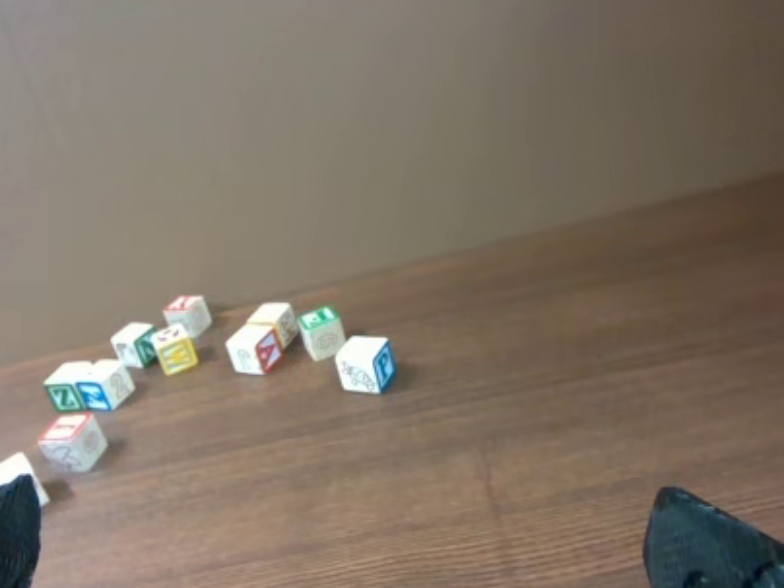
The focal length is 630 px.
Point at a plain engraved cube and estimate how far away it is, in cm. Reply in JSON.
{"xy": [363, 356], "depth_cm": 44.7}
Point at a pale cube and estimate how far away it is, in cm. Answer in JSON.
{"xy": [321, 325], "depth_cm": 50.7}
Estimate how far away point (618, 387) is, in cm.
39.6
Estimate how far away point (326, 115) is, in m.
0.575
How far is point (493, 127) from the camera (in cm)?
58.8
